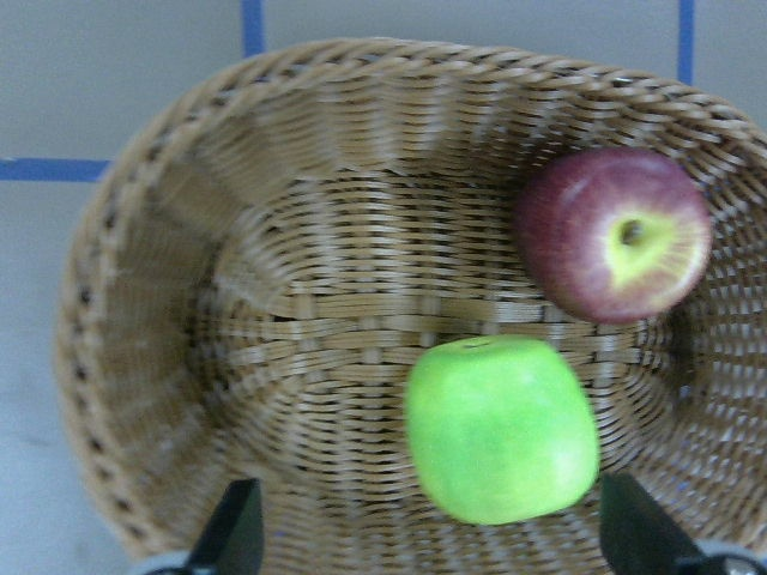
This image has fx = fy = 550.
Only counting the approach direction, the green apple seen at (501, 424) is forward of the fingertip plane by 56mm.
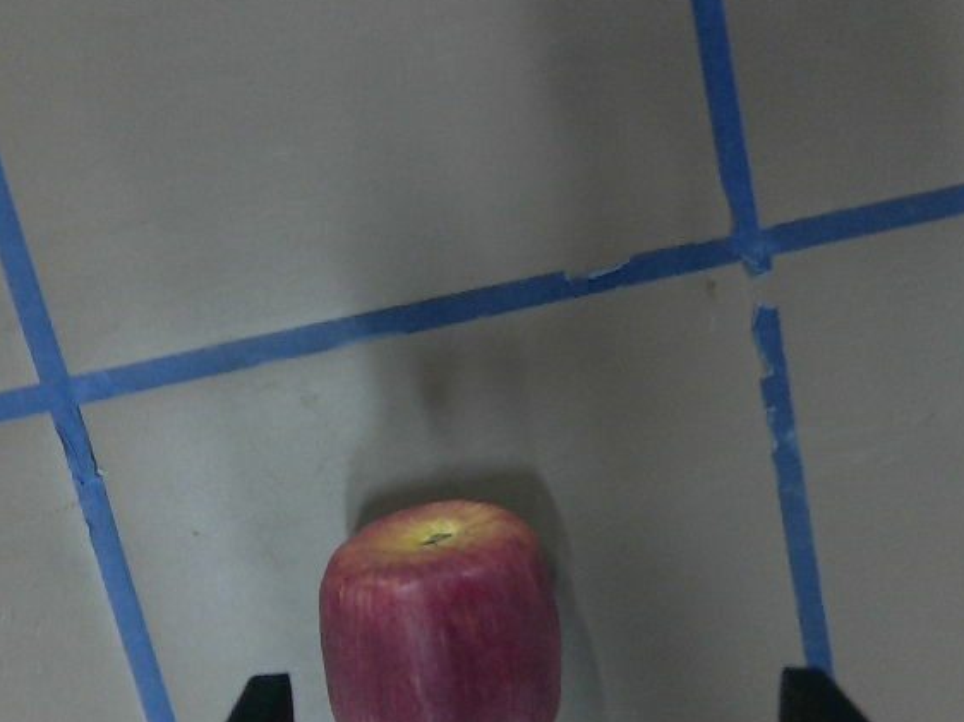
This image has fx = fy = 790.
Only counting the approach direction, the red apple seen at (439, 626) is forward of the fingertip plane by 51mm.
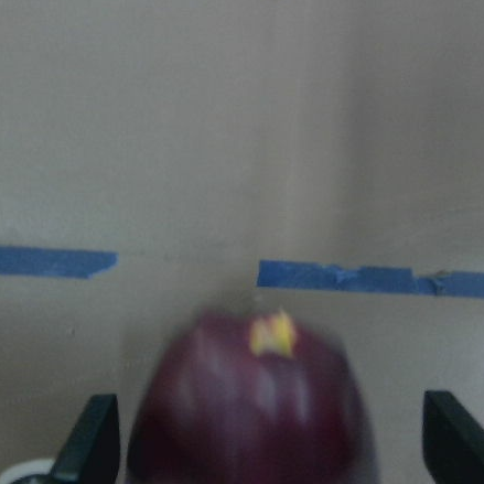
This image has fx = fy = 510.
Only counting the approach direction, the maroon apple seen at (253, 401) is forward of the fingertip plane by 6mm.
